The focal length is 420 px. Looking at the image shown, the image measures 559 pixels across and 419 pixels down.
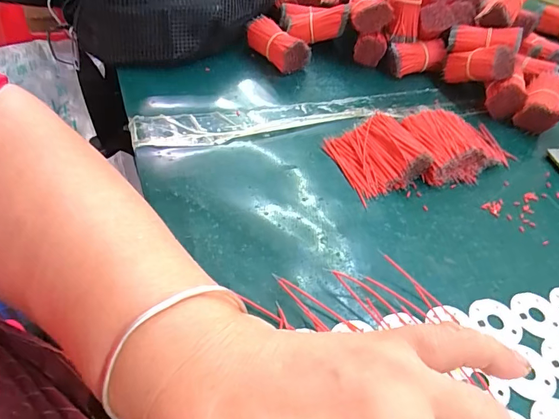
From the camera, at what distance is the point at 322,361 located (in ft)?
0.50

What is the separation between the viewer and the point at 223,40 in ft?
1.44

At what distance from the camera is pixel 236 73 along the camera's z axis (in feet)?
1.43

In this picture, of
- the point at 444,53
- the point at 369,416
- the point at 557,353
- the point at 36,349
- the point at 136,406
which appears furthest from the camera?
the point at 444,53

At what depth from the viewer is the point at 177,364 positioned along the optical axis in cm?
15.6

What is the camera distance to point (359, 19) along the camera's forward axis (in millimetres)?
439

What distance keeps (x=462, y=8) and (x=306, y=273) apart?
1.202ft

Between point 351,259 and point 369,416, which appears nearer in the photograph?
point 369,416

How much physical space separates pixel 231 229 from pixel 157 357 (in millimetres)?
138

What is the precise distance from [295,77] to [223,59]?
8.0 centimetres

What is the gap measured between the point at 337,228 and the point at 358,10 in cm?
26.9

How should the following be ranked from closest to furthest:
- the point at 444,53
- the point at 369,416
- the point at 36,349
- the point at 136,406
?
the point at 369,416, the point at 136,406, the point at 36,349, the point at 444,53

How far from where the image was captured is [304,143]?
1.175 feet

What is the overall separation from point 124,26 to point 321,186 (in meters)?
0.26

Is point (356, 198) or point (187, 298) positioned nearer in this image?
point (187, 298)

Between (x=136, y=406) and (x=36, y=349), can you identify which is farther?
(x=36, y=349)

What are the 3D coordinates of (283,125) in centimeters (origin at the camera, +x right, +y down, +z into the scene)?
(0.4, -7.6, 37.6)

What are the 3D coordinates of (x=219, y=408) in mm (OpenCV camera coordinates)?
(-21, 70, 147)

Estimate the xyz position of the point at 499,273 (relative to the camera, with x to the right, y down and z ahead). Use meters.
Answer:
(0.150, 0.044, 0.286)

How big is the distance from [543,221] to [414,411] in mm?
258

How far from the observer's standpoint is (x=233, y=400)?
148 mm

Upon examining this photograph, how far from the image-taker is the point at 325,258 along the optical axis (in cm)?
28.0

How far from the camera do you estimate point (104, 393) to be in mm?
167
